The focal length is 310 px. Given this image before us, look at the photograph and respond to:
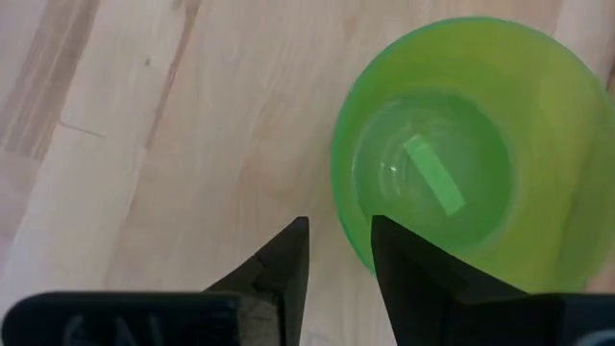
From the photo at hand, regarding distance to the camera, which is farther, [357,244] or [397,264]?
[357,244]

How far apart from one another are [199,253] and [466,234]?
13.5 cm

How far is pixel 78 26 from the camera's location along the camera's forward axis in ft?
0.511

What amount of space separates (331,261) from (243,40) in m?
0.122

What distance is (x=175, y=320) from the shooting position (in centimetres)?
3.5

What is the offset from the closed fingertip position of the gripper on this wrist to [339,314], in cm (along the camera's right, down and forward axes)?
(0.5, 5.2, 4.7)

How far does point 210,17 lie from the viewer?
0.524ft

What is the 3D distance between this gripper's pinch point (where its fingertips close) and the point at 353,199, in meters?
0.048

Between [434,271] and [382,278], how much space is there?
0.096ft

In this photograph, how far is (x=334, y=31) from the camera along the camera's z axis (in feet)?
0.536

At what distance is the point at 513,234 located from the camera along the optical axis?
0.156m

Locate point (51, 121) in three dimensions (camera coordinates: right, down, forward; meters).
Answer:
(-0.128, -0.027, 0.153)

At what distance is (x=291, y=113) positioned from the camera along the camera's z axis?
0.160 m

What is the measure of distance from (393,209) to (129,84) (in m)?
0.148

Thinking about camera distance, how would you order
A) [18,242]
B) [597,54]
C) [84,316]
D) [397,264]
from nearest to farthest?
1. [84,316]
2. [397,264]
3. [18,242]
4. [597,54]

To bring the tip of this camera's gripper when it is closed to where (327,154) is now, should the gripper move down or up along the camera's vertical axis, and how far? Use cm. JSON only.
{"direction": "up", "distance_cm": 3.0}

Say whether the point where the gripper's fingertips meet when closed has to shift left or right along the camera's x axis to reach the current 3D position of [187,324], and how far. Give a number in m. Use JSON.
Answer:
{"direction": "left", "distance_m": 0.024}

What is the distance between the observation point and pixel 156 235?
153 mm

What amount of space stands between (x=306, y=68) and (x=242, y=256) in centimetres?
10.1

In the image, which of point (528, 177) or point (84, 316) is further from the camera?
point (528, 177)

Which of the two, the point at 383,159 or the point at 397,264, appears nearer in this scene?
the point at 397,264

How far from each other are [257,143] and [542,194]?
5.85 inches

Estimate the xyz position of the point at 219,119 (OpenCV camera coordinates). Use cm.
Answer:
(-4.5, -2.9, 15.8)

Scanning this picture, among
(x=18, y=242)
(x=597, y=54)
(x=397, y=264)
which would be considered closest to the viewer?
(x=397, y=264)

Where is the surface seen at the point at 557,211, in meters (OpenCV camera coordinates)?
(0.127, 0.018, 0.157)

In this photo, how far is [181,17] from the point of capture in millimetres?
159

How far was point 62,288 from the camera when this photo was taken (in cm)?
14.9
